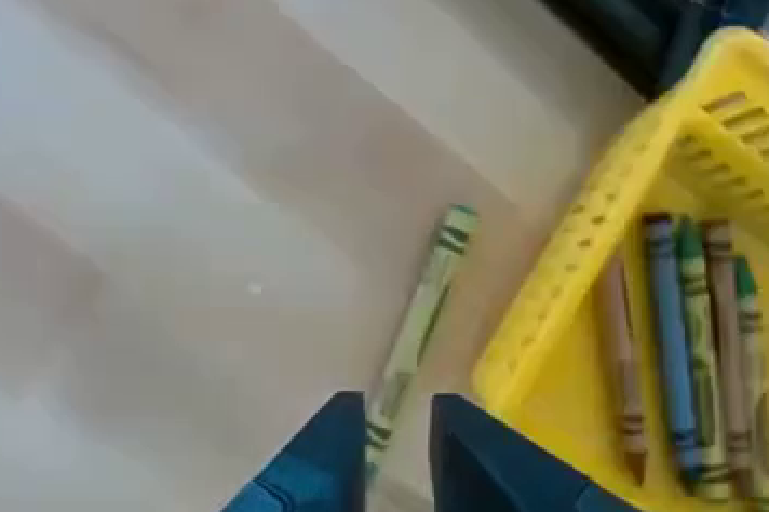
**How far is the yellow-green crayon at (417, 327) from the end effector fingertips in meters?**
0.101 m

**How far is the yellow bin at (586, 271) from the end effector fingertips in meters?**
0.076 m

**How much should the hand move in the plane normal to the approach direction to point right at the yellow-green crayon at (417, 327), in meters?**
right by 0.010 m, then down by 0.021 m

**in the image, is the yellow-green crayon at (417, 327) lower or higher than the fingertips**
higher

